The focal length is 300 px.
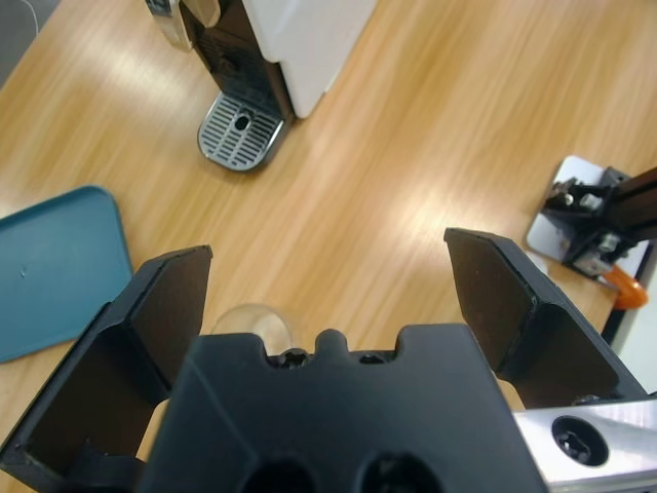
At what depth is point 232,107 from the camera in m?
0.336

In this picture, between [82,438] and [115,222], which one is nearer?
[82,438]

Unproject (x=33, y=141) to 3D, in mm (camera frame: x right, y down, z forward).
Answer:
(-388, -161, 380)

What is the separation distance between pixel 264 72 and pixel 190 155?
0.152 meters

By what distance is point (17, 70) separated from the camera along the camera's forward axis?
1.295ft

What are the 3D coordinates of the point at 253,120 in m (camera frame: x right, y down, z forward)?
(-0.089, -0.159, 0.332)

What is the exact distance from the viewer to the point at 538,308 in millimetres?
74

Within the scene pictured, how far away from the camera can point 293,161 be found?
0.350 m

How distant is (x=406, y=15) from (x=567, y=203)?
0.284 meters

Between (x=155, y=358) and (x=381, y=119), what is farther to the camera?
(x=381, y=119)

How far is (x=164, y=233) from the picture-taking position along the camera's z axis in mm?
352

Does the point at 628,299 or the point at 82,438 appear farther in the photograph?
the point at 628,299

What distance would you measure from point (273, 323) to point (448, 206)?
0.225 meters

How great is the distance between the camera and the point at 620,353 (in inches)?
11.82

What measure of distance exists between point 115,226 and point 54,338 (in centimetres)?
14.6

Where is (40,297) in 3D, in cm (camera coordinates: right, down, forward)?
(-34.8, 3.6, 35.4)

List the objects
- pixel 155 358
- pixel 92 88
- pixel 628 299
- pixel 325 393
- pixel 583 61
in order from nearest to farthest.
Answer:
pixel 325 393 → pixel 155 358 → pixel 628 299 → pixel 583 61 → pixel 92 88

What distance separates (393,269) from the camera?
327 millimetres

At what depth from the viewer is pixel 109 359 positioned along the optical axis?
72 mm

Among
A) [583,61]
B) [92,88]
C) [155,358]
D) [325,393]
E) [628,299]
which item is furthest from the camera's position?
[92,88]

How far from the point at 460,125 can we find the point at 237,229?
0.276m

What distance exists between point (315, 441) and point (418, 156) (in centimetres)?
34.5

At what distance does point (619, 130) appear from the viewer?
0.326m
